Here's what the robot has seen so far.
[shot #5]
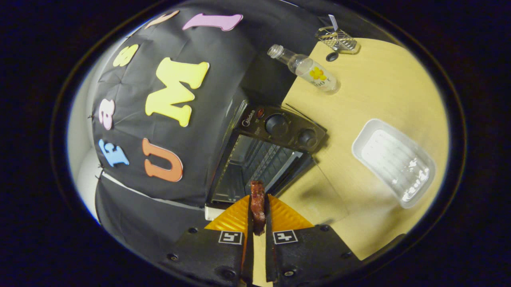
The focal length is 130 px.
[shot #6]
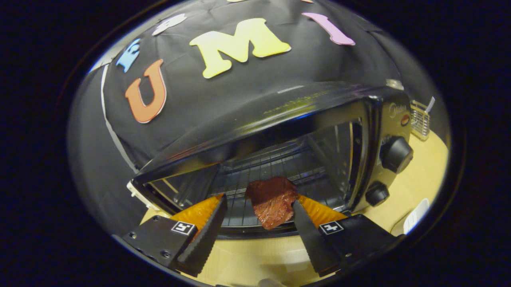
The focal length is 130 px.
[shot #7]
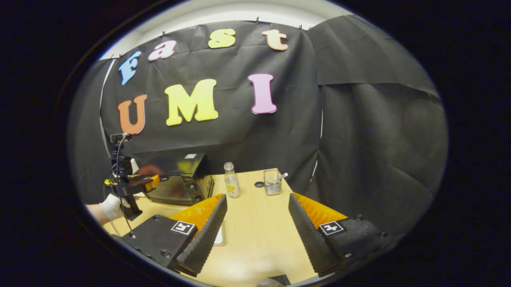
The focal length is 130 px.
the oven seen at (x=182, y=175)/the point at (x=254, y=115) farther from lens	point at (x=254, y=115)
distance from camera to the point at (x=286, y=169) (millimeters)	949
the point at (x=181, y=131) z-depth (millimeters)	725
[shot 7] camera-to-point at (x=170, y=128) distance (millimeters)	697
